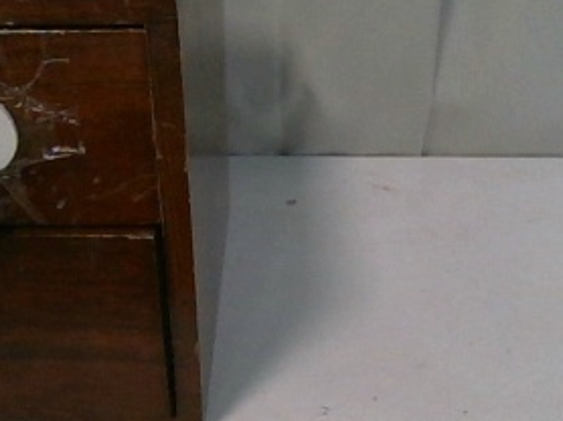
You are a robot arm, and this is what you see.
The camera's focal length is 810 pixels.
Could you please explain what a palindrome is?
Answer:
A palindrome is a word or phrase that reads the same forwards and backwards, such as "level".
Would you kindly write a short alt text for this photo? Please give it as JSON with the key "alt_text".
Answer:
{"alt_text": "Part of a scuffed brown wooden piece of furniture beside a pale, mostly empty surface"}
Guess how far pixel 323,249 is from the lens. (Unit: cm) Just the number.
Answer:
54.8
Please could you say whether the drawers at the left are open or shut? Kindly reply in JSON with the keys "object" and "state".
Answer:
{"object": "drawers", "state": "shut"}
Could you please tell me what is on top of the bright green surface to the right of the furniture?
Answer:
The surface to the right of the furniture is actually white or pale grey rather than bright green, and it has only a few small specks on it.
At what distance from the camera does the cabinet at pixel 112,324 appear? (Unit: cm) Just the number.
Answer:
34.4
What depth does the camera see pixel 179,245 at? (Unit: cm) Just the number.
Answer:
33.1
